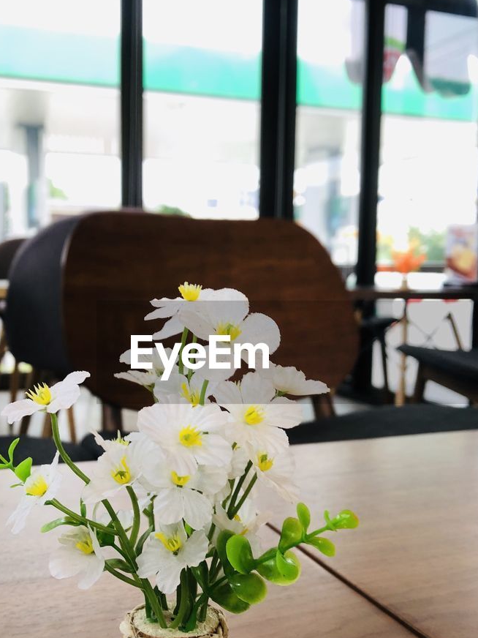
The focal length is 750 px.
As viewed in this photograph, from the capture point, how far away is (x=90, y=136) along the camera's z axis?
5129 mm

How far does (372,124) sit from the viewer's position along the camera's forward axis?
4385 millimetres

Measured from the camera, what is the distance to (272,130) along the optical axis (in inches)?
209

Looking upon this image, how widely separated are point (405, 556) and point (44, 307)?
1.88m

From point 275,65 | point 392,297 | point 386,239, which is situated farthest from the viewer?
point 275,65

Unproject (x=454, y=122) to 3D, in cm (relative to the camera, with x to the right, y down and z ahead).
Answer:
(111, -101, 399)

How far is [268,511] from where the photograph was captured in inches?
14.3

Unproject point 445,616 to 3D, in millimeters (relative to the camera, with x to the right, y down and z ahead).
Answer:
(139, 200, 506)

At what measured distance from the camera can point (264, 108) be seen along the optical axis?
529cm

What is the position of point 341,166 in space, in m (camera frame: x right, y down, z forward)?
(0.64, -0.95, 4.77)

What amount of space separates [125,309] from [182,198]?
3.78m

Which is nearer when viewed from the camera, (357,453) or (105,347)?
(357,453)

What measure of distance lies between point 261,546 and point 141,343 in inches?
4.2

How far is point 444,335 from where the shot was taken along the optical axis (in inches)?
164

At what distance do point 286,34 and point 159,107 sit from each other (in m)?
1.01

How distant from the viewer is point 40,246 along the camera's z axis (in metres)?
2.27

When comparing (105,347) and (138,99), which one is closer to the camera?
(105,347)

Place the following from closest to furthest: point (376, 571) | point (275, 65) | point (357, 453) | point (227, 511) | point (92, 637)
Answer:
point (227, 511) → point (92, 637) → point (376, 571) → point (357, 453) → point (275, 65)

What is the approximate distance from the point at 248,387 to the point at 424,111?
4.14 meters

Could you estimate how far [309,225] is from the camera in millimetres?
5117

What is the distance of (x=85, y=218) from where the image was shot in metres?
1.60

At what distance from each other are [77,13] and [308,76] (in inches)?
60.9

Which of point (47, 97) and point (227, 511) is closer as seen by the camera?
point (227, 511)
